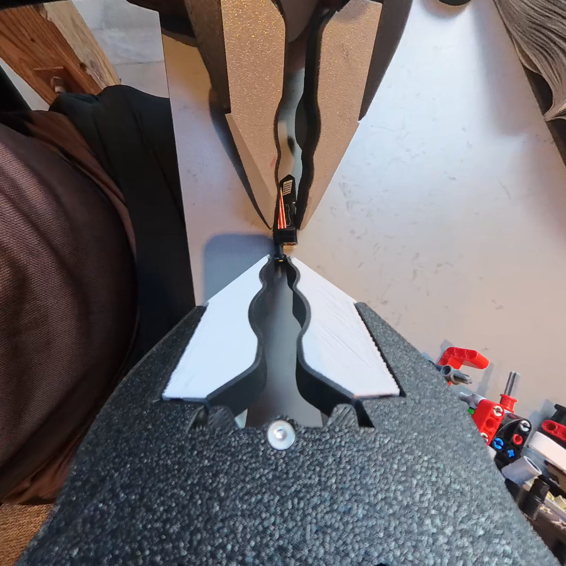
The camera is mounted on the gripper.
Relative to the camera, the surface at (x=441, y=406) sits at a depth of 0.062 meters.
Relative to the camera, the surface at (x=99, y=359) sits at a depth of 0.182 meters.
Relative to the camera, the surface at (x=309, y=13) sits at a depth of 0.112 meters.
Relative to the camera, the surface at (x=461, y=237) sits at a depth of 0.167 meters.
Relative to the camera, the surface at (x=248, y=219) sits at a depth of 0.158 meters.
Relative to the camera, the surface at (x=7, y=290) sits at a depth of 0.131 meters.
